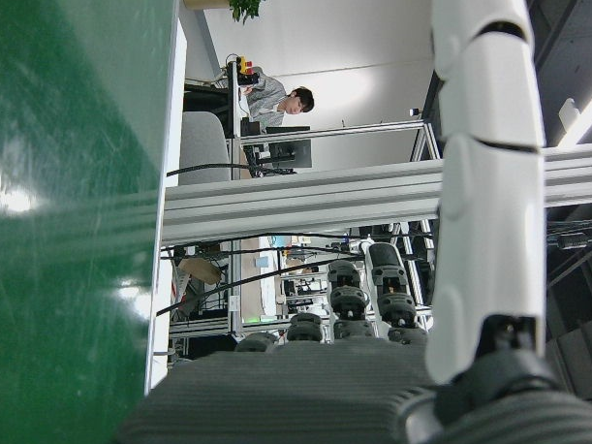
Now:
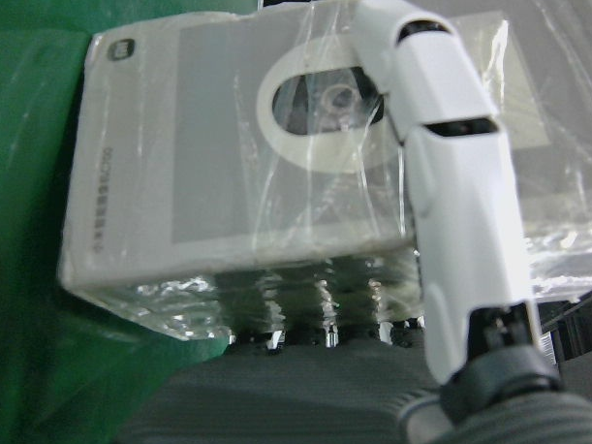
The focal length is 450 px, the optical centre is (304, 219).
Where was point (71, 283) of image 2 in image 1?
out of view
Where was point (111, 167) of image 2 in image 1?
out of view
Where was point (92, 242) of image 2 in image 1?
out of view
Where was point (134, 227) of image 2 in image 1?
out of view
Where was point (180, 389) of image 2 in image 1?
on the gripper
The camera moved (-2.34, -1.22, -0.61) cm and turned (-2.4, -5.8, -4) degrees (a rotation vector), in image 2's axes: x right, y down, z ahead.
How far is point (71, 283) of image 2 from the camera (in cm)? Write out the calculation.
Same point in image 1: out of view, so can't triangulate
Depth by eye: about 8.8 cm
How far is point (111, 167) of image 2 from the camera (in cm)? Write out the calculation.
Same point in image 1: out of view, so can't triangulate
Depth by eye: about 9.6 cm
